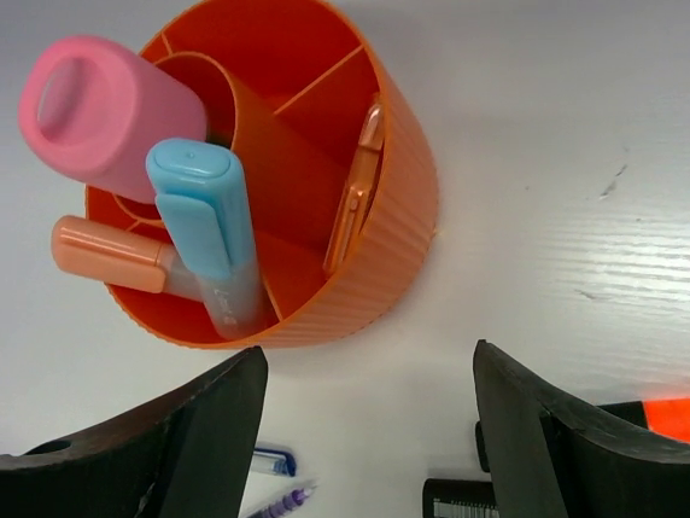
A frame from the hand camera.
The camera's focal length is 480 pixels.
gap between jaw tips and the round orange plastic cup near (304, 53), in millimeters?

146 millimeters away.

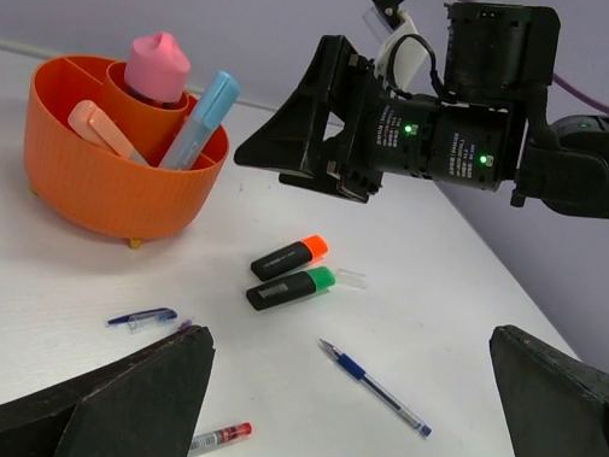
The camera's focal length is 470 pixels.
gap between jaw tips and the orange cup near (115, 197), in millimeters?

296 millimeters away.

